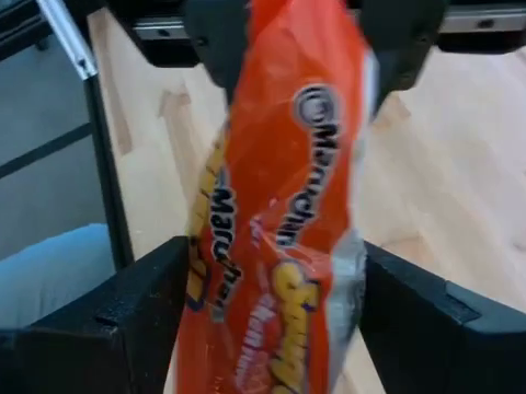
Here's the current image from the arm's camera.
### Give the straight-line distance between the orange Spicy Chicken packet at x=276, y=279 and the tool tip. [cm] Round it. Don't use digits.
Three centimetres

